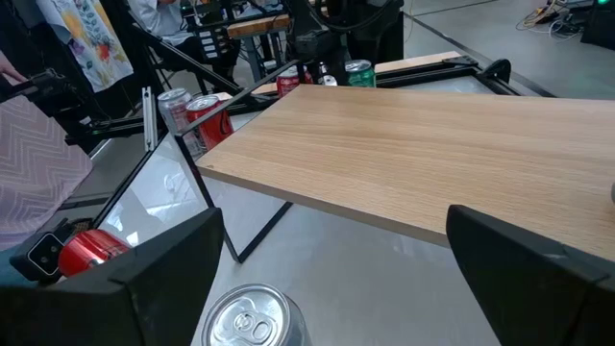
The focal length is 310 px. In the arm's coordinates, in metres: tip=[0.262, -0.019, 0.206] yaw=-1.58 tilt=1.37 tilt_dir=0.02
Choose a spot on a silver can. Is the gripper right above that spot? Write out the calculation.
Silver can: at (255, 317)
Going straight down, the gripper lands: below the picture
Offset right in the picture ≈ -0.057 m
Offset up in the picture ≈ 0.028 m
Picture right, in the arm's axes = (cos(yaw), sin(yaw)) = (cos(-1.58), sin(-1.58)) = (-0.009, -1.000)
Picture up, in the arm's axes = (-sin(yaw), cos(yaw)) = (1.000, -0.009)
Move = offset right × picture right + offset up × picture up = -0.057 × (-0.009, -1.000) + 0.028 × (1.000, -0.009) = (0.029, 0.057) m
Goal = tip + move = (0.262, -0.019) + (0.029, 0.057) = (0.291, 0.038) m
Distance to move = √(0.029² + 0.057²) = 0.064 m
Lined up (within 0.02 m)? 0.064 ≥ 0.02, so no
